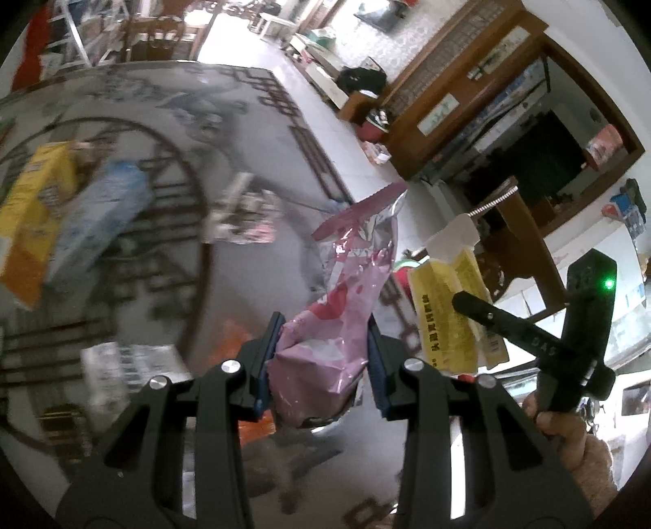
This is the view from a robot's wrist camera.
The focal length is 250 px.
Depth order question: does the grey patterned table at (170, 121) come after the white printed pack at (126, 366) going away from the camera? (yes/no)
Yes
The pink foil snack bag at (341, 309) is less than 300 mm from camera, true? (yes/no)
Yes
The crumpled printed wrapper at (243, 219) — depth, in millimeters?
Roughly 221 mm
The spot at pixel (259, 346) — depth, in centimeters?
Roughly 9.0 cm
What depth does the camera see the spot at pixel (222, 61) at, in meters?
Roughly 1.941 m
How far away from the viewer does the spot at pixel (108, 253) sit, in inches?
Roughly 6.9 in
